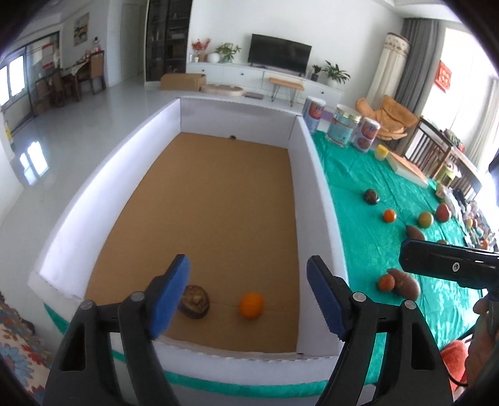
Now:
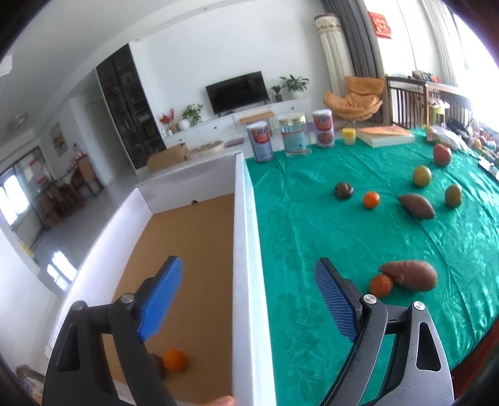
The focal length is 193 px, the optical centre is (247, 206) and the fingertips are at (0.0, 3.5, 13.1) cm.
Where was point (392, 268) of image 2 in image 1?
[397, 273]
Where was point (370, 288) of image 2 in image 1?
[380, 281]
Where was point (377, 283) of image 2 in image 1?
[386, 279]
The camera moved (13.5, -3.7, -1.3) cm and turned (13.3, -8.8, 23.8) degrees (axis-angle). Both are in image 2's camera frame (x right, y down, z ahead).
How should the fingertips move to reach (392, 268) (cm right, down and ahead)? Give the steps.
In image 1: (397, 273)
Lens distortion: too large to triangulate
Depth ≈ 18.6 cm
Right of the camera ≈ 18.6 cm
Down from the camera ≈ 7.9 cm
From the fingertips = (right, down, depth) - fingertips = (18.6, 7.9, 18.6) - (0.0, 3.5, 13.1) = (18.6, 4.4, 5.5) cm
Between the fingers? no
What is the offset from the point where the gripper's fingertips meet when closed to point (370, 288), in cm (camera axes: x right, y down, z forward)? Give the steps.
In image 1: (380, 281)
Lens distortion: too large to triangulate
Depth ≈ 19.0 cm
Right of the camera ≈ 15.5 cm
Down from the camera ≈ 10.3 cm
From the fingertips = (right, down, depth) - fingertips = (15.5, 10.3, 19.0) - (0.0, 3.5, 13.1) = (15.5, 6.8, 5.9) cm
Between the fingers? no
